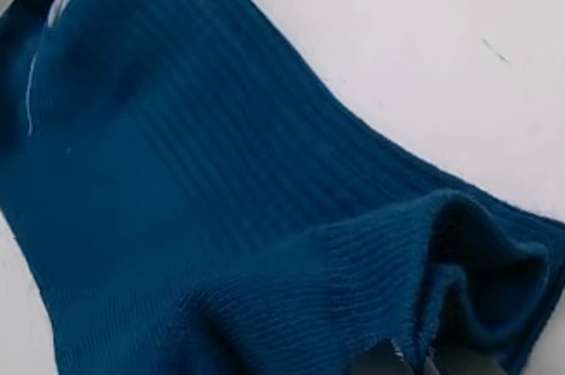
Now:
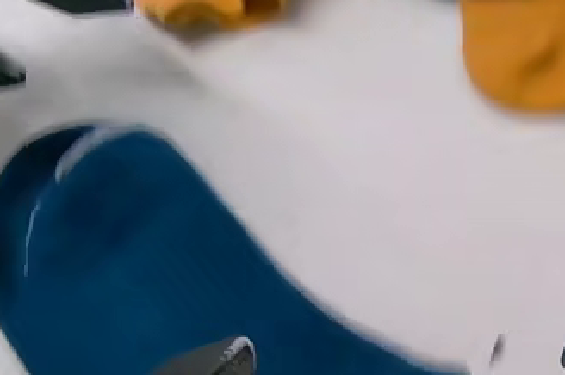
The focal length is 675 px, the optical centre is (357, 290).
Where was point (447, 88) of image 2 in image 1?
out of view
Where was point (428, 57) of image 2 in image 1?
out of view
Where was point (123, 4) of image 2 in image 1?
out of view
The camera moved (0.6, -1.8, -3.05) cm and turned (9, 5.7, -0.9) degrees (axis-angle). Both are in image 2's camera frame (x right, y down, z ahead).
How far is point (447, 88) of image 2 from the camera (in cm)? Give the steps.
Match in image 1: out of view, so can't triangulate
Depth ~ 24.2 cm
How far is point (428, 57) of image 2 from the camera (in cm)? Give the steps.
Match in image 1: out of view, so can't triangulate
Depth ~ 25.4 cm
